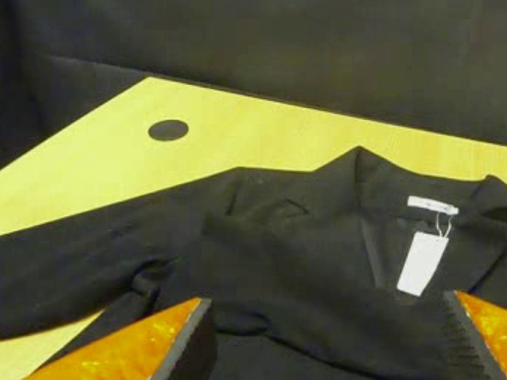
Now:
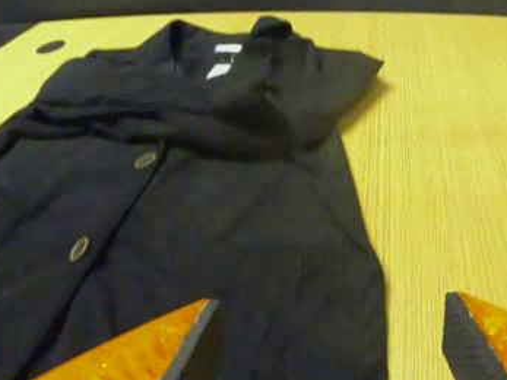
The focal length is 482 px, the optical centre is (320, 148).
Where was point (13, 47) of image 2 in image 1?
[118, 112]
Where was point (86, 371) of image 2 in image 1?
on the gripper
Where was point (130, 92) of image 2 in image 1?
[320, 285]
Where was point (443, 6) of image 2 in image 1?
out of view
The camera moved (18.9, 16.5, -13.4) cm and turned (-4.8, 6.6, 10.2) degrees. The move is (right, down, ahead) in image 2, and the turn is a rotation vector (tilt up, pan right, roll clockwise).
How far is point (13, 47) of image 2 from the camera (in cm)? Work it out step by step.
In image 1: (118, 112)
Lens distortion: too large to triangulate
Depth: about 76.2 cm
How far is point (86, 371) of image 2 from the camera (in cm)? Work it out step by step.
In image 1: it moves with the camera, so can't triangulate
Depth: about 9.6 cm
